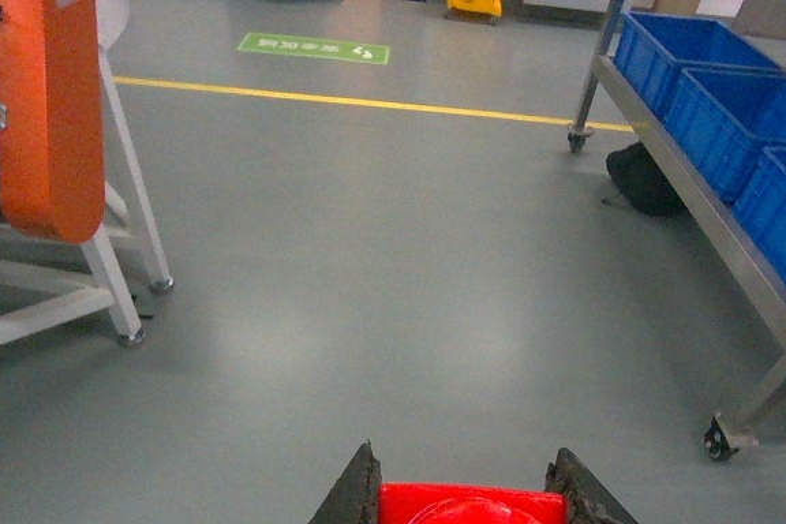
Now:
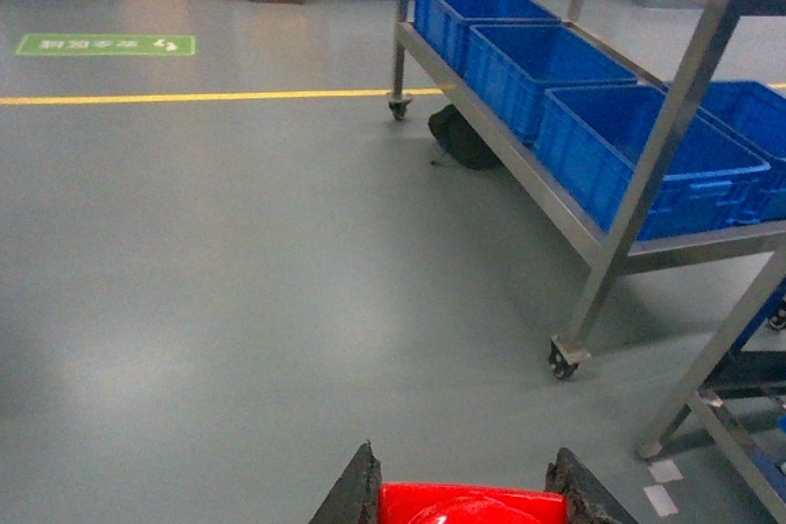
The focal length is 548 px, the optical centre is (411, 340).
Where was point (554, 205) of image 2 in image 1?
[749, 272]
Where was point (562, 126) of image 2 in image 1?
[778, 189]
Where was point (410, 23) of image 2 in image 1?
[609, 57]
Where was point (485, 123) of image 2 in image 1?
[679, 171]
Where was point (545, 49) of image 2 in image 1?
[759, 101]
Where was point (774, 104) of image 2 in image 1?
out of view
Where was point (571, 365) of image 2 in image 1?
[731, 448]
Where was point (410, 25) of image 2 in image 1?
[609, 59]
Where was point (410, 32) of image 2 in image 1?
[607, 66]
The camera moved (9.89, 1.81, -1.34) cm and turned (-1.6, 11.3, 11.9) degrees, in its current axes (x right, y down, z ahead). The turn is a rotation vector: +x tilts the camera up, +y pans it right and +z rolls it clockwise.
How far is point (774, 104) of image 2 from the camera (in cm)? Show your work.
In image 1: out of view, so can't triangulate
Depth by eye ≈ 145.3 cm
